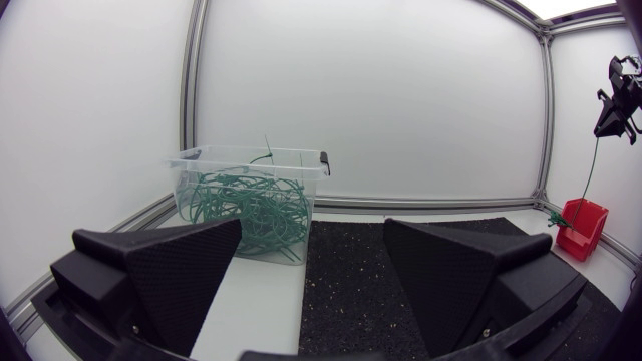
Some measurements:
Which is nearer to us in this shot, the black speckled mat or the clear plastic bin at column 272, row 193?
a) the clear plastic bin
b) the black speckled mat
b)
